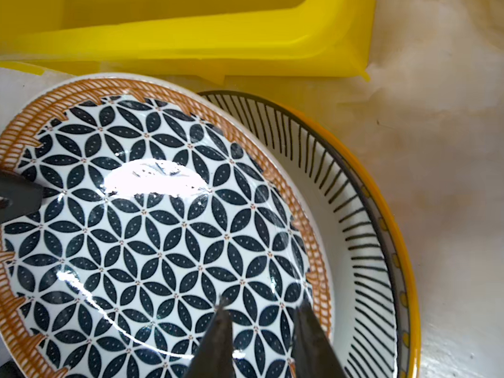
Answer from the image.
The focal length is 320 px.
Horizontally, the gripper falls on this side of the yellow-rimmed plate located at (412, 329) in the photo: left
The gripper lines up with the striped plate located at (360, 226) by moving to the right.
